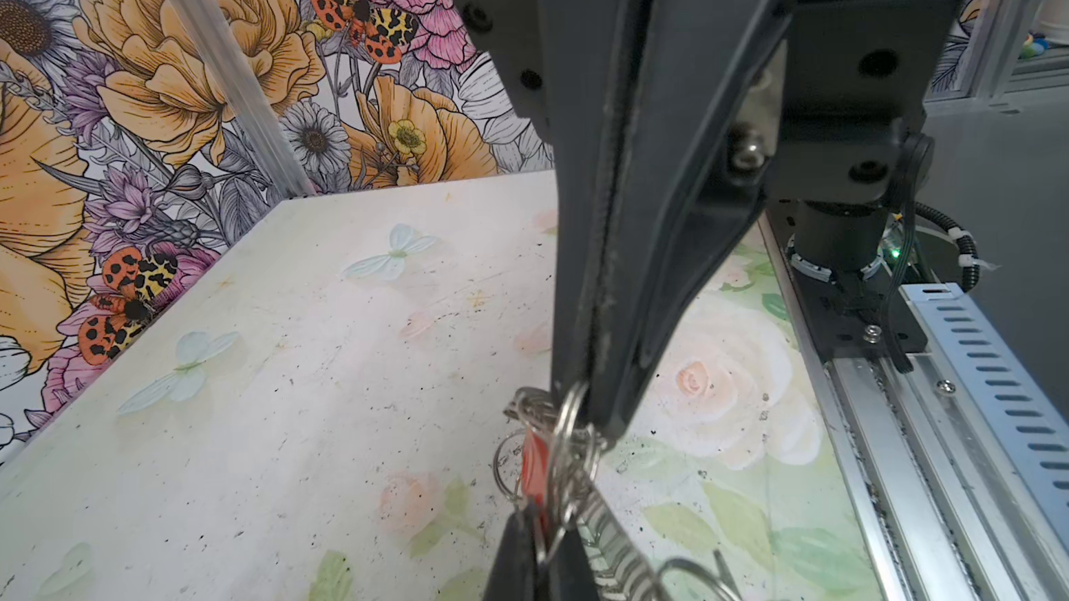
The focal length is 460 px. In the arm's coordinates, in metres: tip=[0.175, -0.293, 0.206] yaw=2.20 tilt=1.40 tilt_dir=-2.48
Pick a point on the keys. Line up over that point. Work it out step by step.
Keys: pixel (535, 479)
Where the gripper would land: (537, 544)
Gap right in the picture ≈ 0.003 m
Gap up in the picture ≈ 0.004 m
Picture right, in the arm's axes = (cos(yaw), sin(yaw)) = (cos(2.20), sin(2.20)) = (-0.589, 0.808)
Picture up, in the arm's axes = (-sin(yaw), cos(yaw)) = (-0.808, -0.589)
Move = gap right × picture right + gap up × picture up = 0.003 × (-0.589, 0.808) + 0.004 × (-0.808, -0.589) = (-0.005, 0.000) m
New position = tip + move = (0.175, -0.293) + (-0.005, 0.000) = (0.170, -0.293) m
Length of the move = √((-0.005)² + 0.000²) = 0.005 m
Already lined up (within 0.02 m)? 0.005 < 0.02, so yes
